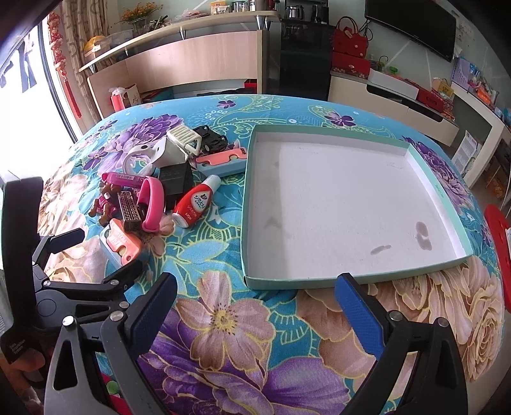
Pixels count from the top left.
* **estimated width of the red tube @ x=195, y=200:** 0.026 m
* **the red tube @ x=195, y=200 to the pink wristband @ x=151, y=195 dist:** 0.048 m
